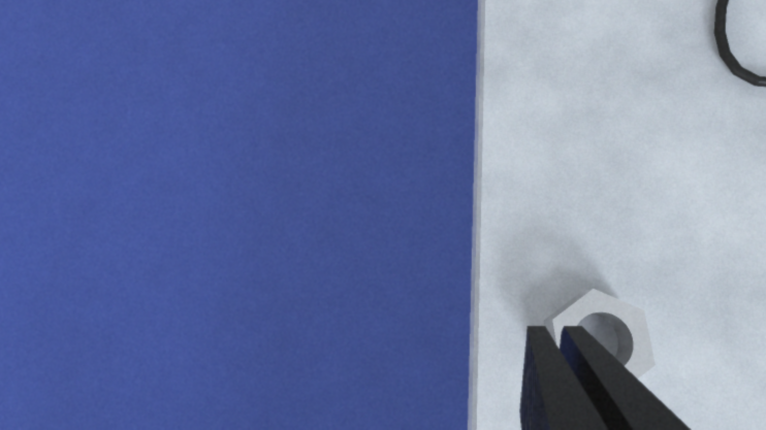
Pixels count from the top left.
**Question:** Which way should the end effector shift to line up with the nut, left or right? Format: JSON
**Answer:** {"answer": "right"}

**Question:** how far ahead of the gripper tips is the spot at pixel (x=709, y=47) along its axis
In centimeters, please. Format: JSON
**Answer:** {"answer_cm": 21.7}

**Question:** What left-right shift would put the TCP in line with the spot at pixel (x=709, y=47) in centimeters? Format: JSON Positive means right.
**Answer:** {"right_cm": 13.8}

